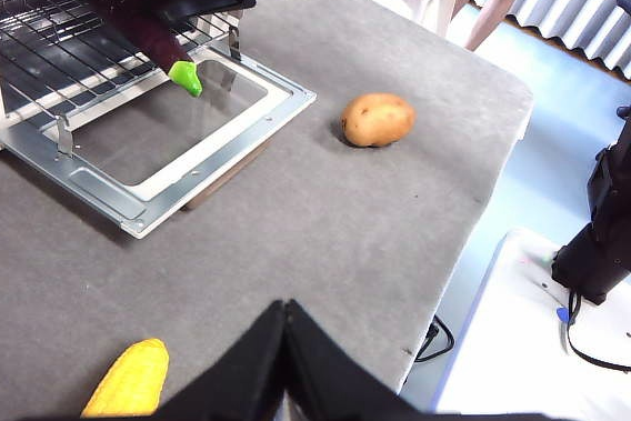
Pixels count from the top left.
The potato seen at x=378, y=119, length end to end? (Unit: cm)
8.8
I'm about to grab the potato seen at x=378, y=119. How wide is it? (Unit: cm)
6.1
